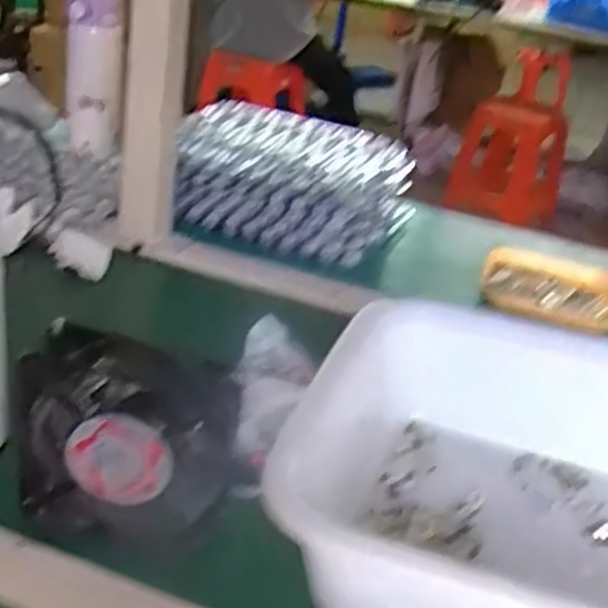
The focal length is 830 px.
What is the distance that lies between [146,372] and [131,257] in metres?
0.398

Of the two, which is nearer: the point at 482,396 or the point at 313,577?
the point at 313,577

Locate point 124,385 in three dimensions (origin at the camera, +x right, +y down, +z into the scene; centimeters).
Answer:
(-10.2, 4.6, 47.4)

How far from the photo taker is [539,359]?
64.7 centimetres

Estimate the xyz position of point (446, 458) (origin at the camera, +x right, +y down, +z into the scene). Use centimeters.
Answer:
(10.5, 11.4, 61.7)

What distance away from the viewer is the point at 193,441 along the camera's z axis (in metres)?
0.489

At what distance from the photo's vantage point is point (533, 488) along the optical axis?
1.970 ft

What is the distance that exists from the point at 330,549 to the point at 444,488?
0.194 metres

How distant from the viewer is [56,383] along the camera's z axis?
47.0cm

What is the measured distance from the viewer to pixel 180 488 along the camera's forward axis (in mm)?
500

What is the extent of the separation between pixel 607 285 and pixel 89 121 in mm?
654

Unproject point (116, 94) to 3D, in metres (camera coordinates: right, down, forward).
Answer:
(-0.235, -0.262, 1.033)

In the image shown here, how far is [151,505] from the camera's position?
50.1cm

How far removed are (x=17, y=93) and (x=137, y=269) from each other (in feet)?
1.361

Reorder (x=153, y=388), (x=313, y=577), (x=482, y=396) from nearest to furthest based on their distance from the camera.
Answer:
(x=313, y=577), (x=153, y=388), (x=482, y=396)

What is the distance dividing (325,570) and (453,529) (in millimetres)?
151

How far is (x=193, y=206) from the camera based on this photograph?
0.923 metres

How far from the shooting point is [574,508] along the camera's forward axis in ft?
1.934

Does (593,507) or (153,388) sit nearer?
(153,388)

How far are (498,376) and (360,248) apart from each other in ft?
1.043

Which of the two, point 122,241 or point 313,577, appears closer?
point 313,577

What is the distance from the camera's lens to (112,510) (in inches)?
19.83

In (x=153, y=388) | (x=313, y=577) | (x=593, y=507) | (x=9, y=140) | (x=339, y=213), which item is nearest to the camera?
(x=313, y=577)
